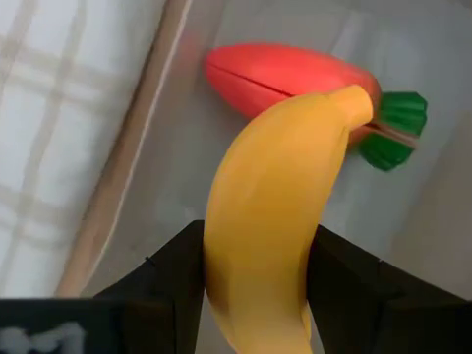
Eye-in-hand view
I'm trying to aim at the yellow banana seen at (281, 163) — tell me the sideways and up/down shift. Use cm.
0.3 centimeters right; 3.3 centimeters up
